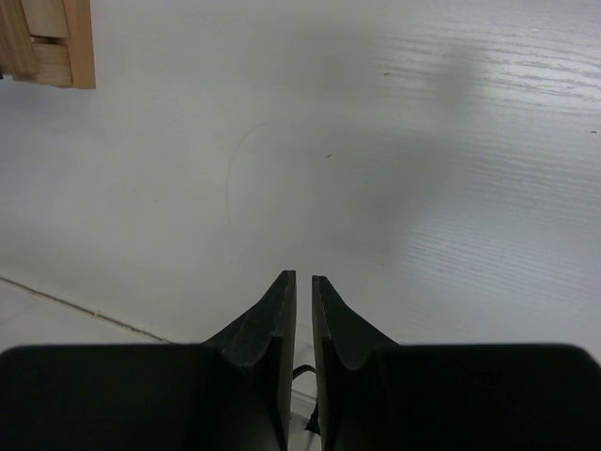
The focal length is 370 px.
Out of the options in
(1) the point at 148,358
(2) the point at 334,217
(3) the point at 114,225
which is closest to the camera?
(1) the point at 148,358

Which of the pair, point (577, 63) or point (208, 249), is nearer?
point (577, 63)

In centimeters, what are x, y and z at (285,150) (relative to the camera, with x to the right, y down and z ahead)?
(-1.6, -6.0, 27.9)

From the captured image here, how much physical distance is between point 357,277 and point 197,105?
0.186 metres

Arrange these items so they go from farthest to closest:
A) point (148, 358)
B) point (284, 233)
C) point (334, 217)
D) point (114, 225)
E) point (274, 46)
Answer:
point (114, 225) → point (284, 233) → point (334, 217) → point (274, 46) → point (148, 358)

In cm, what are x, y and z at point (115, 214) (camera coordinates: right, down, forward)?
(-19.0, -1.5, 36.5)

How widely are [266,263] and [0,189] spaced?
334 millimetres

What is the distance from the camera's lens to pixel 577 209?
0.227m

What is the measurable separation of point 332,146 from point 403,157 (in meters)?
0.050

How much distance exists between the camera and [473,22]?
0.693ft

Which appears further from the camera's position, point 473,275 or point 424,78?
point 473,275

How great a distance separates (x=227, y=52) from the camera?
26.7 cm

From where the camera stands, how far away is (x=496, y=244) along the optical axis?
0.251 m

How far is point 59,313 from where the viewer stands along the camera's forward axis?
451 mm

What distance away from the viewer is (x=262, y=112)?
0.901 feet

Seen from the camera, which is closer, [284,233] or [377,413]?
[377,413]

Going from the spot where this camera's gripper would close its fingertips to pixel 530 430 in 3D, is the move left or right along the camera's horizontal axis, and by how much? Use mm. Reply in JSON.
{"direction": "right", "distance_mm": 21}

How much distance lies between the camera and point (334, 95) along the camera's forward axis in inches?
9.95

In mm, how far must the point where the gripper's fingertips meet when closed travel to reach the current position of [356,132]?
145

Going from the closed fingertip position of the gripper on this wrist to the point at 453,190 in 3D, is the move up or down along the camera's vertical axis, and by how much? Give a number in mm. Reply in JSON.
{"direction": "up", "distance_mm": 48}

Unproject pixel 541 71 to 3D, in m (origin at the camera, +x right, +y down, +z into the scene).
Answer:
(0.134, -0.090, 0.209)

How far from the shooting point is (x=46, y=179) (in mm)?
383

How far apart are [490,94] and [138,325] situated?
1.327ft

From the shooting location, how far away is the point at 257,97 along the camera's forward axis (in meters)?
0.272

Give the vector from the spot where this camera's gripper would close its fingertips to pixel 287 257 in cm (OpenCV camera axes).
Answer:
(-1.4, 0.2, 16.4)

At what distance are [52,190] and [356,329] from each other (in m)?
0.413

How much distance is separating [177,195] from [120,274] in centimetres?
13.2
